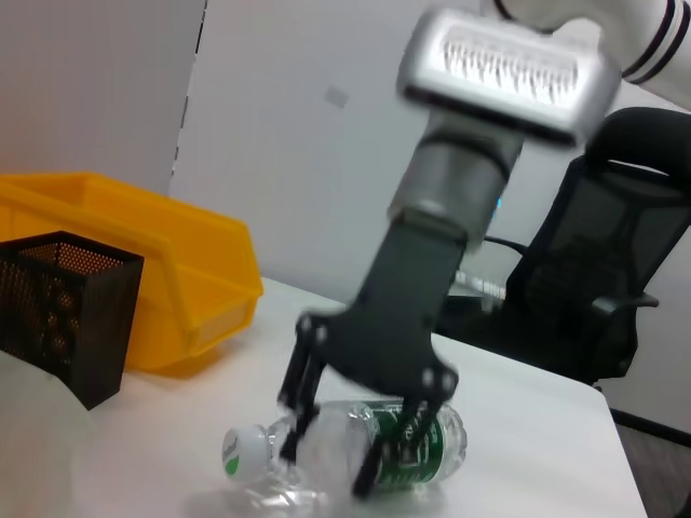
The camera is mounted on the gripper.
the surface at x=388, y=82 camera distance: 33.5 inches.
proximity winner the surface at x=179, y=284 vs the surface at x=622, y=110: The surface at x=179, y=284.
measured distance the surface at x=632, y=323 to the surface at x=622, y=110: 27.8 inches.
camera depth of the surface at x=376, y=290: 14.1 inches.
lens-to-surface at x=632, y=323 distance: 78.0 inches.
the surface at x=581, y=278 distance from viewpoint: 87.0 inches.
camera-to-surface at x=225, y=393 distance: 21.6 inches.
